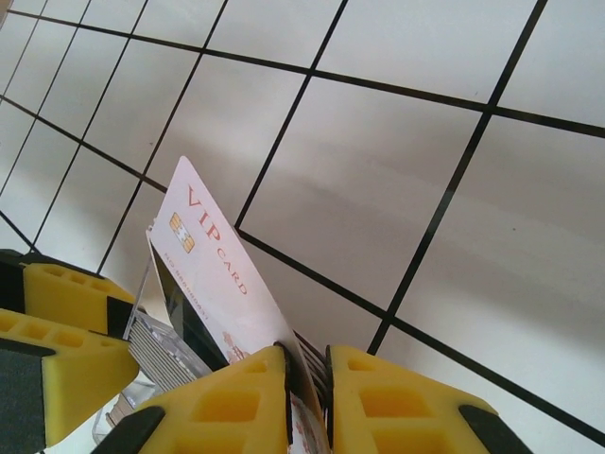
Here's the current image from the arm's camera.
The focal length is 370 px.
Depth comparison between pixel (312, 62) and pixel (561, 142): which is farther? pixel (312, 62)
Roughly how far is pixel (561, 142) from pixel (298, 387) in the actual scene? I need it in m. 0.137
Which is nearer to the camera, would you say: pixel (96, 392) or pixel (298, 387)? pixel (298, 387)
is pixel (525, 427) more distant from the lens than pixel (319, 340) no
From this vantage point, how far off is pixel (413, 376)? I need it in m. 0.072
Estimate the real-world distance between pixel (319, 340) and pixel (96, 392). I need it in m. 0.094
